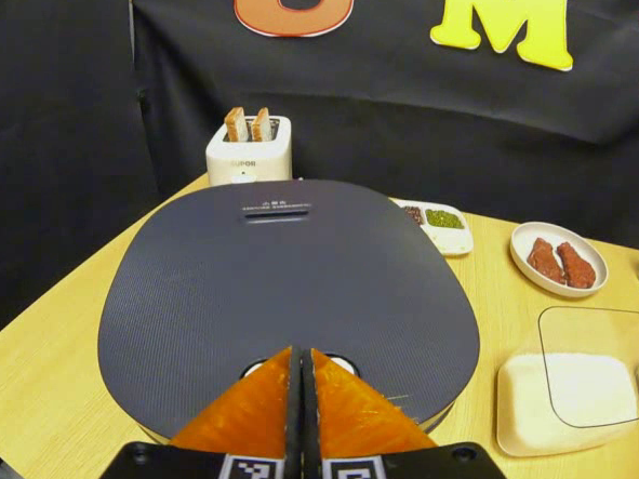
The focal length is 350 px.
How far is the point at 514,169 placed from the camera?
0.663 metres

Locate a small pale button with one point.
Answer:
(336,360)

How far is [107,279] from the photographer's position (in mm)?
411

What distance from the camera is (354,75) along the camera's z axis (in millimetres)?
619

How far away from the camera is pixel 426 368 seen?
0.463 feet

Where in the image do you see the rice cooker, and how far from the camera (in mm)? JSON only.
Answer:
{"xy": [285, 289], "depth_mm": 176}

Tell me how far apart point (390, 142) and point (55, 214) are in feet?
2.641

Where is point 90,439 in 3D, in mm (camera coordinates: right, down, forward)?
(-203, 209, 207)

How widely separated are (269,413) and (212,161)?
1.349 feet

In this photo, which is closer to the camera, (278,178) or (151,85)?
(278,178)

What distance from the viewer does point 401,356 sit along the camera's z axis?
0.146 m

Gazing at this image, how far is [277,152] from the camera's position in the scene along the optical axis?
45.0cm

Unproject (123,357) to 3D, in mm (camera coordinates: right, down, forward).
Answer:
(-91, 64, 134)

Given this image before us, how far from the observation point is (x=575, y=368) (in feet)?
0.867

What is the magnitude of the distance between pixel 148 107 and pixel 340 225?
0.772 m

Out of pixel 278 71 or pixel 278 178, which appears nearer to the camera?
pixel 278 178

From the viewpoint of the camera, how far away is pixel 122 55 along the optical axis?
61.3cm

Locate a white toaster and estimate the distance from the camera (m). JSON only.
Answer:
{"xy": [249, 156], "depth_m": 0.435}

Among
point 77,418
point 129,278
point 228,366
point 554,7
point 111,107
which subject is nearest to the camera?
point 228,366

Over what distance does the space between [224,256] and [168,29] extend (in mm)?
749
